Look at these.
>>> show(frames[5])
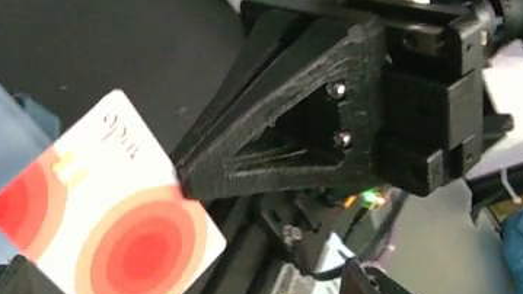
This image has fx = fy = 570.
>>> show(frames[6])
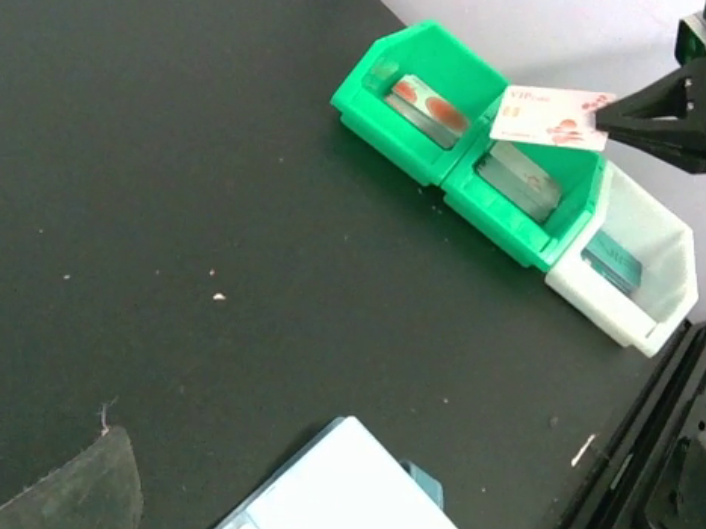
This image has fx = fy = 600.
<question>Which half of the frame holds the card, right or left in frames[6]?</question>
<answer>right</answer>
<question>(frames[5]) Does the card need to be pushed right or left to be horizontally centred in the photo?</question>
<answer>right</answer>
